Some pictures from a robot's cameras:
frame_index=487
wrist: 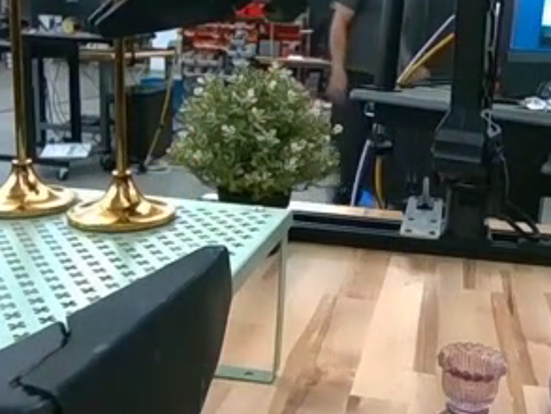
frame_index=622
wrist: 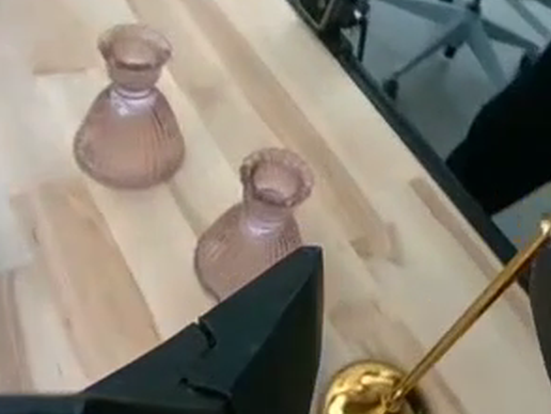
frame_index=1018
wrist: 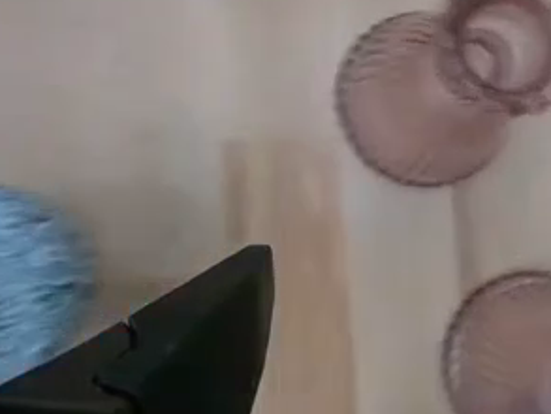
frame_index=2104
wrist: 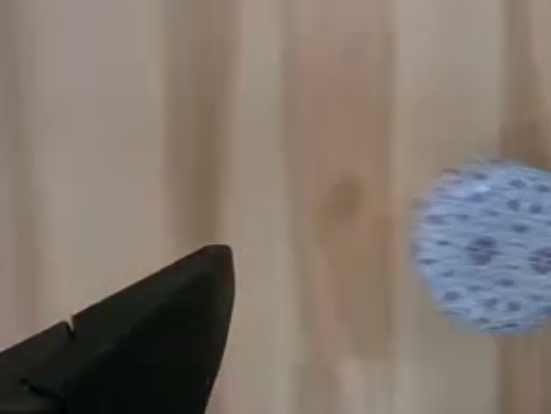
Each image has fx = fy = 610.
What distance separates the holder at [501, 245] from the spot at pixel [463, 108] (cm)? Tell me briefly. They're about 6.2 centimetres apart.
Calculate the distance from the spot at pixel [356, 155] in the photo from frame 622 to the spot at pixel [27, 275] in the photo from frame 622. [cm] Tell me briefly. I get 22.1 centimetres.
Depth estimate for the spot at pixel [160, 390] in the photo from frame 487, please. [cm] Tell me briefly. It's roughly 8.6 centimetres from the lens.
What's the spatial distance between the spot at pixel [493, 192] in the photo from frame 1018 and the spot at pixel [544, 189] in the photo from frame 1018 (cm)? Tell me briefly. ~2.2 centimetres
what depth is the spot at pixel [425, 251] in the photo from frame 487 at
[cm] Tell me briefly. 70.1 centimetres, roughly.
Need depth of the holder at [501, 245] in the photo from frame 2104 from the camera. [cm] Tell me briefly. Close to 21.0 centimetres.
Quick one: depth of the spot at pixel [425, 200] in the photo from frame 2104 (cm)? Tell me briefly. Its depth is about 24.8 centimetres.
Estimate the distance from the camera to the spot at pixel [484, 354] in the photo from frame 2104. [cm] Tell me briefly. I'd estimate 26.2 centimetres.
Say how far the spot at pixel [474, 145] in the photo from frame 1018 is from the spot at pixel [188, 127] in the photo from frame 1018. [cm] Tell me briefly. Around 11.1 centimetres.
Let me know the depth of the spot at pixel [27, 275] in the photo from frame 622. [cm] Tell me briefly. About 34.3 centimetres from the camera.
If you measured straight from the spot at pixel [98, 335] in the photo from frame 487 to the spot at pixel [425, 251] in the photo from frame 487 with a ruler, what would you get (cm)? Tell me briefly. Straight line: 65.6 centimetres.
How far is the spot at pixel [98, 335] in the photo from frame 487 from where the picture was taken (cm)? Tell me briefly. 7.6 centimetres or so.
